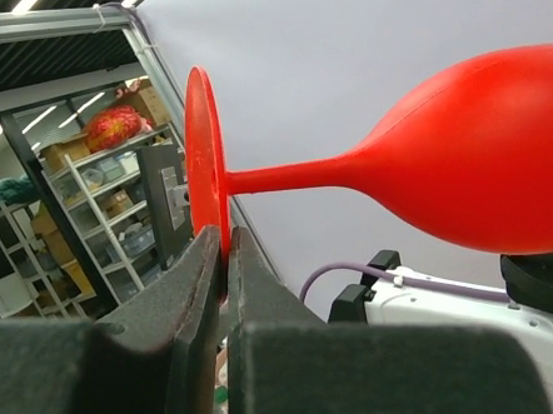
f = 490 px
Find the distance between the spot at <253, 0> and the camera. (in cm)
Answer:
76.5cm
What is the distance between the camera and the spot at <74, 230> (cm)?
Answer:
432.7cm
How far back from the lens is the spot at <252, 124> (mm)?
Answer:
856mm
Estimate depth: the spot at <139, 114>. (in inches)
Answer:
186.2in
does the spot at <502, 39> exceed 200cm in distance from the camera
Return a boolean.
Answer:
false
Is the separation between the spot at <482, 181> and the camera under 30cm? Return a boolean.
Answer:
true
